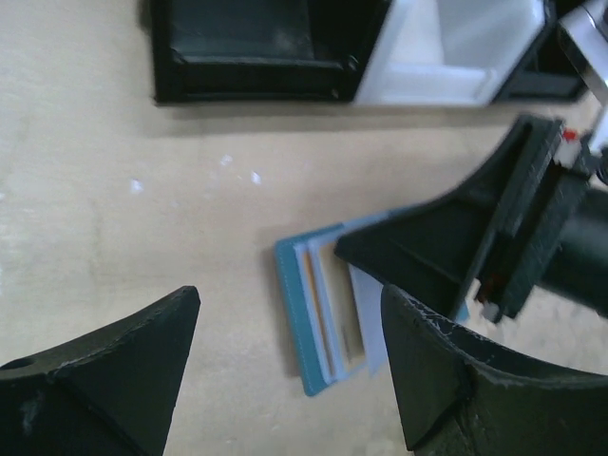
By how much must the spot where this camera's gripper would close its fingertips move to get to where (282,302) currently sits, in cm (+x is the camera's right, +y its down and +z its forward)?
(-0.9, 2.3, 10.0)

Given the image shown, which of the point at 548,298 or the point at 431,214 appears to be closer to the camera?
the point at 431,214

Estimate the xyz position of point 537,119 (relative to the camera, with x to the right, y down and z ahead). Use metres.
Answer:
(0.090, -0.044, 0.144)

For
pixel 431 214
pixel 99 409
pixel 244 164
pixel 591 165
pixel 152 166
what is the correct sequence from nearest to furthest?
1. pixel 99 409
2. pixel 591 165
3. pixel 431 214
4. pixel 152 166
5. pixel 244 164

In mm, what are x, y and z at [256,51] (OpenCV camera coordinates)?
(-33, -115, 236)

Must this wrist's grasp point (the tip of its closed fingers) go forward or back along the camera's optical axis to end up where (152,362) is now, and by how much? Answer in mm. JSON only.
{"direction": "back", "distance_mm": 47}

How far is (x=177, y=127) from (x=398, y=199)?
167 millimetres

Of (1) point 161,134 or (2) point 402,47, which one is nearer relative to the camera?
(1) point 161,134

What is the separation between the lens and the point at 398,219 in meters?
0.194

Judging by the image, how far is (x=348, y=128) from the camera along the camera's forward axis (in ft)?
0.878

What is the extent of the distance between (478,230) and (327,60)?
125 millimetres

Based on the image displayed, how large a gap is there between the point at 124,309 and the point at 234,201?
8.8 centimetres

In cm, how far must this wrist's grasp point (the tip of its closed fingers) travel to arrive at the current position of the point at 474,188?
9.5

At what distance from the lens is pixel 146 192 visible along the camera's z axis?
0.212 m

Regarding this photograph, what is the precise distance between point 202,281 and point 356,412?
15.3 centimetres

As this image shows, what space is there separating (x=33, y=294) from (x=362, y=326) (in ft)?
0.642

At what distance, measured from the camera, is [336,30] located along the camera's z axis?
223mm

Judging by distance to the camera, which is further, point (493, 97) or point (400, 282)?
point (493, 97)

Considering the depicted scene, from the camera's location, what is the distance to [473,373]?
2.69 inches

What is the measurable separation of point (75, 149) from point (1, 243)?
5.9cm

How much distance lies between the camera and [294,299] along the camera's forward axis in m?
0.238

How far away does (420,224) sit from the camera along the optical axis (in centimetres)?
18.9

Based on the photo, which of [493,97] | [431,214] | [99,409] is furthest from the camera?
[493,97]

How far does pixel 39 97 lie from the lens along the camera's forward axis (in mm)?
189

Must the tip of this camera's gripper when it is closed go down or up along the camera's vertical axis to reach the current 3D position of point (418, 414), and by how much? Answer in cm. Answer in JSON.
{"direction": "down", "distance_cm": 2.5}

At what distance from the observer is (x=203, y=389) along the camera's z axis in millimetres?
227

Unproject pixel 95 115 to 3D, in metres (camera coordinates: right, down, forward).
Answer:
(-0.117, -0.063, 0.200)
